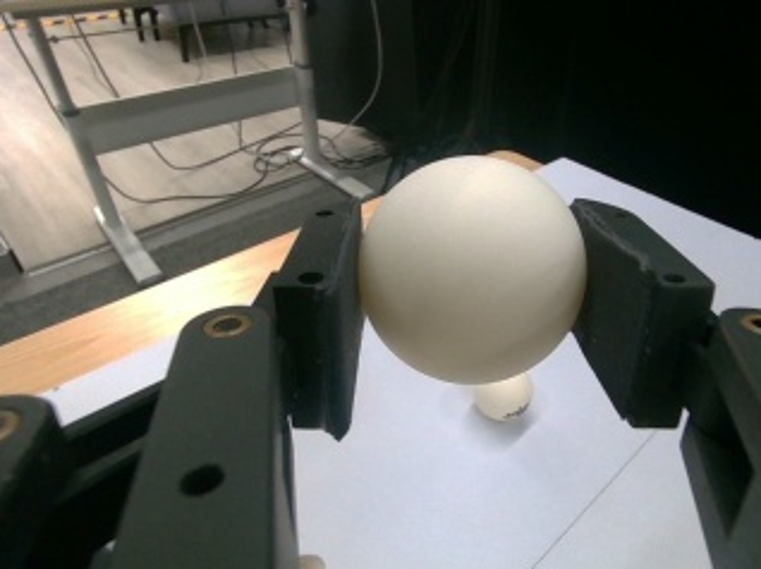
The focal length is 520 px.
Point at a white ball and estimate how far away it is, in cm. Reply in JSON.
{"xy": [472, 264], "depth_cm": 9.5}
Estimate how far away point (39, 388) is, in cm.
38.6
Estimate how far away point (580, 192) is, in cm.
61.0
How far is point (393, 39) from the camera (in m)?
1.80
